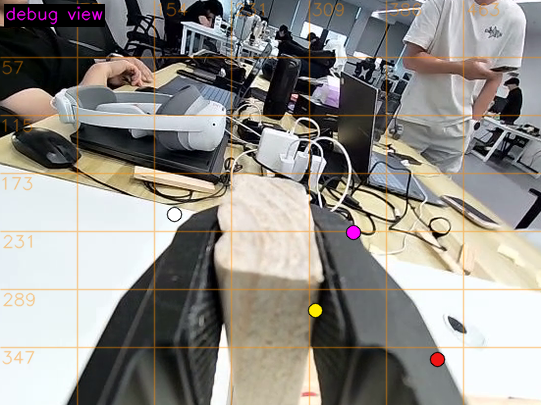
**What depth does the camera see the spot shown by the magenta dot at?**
About 2.8 inches

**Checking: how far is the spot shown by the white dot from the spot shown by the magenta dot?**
About 16.2 inches

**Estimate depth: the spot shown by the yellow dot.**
About 2.6 inches

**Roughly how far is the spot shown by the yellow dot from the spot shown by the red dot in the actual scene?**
About 0.9 inches

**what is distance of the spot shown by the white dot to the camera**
About 17.7 inches

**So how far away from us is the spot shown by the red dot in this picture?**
About 2.0 inches

